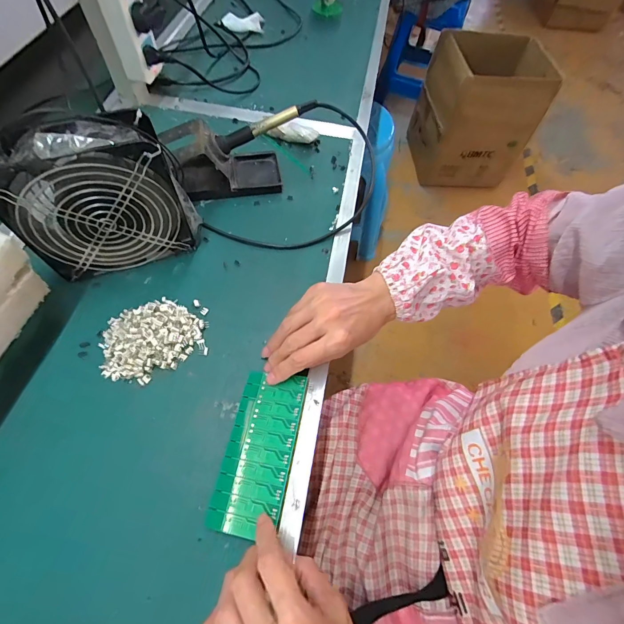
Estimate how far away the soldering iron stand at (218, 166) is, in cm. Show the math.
Opposite edges: (158, 134), (281, 191)
Physical size ≈ 17.9 cm
Apparent size = √((281 − 158)² + (191 − 134)²) = 136 px
Focal length ≈ 340 px
Distance from the camera = focal length × physical size ÷ apparent size = 340 × 17.9 ÷ 136 = 44.7 cm
